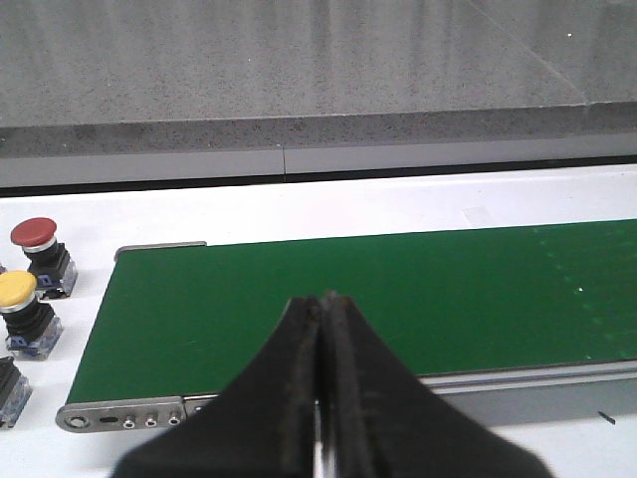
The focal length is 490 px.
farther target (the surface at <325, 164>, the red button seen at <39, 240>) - the surface at <325, 164>
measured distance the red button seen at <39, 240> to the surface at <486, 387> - 39 cm
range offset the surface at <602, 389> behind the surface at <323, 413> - 29 cm
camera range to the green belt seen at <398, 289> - 39 cm
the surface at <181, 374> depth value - 33 cm
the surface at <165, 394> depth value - 32 cm
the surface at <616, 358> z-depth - 34 cm
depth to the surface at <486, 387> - 34 cm
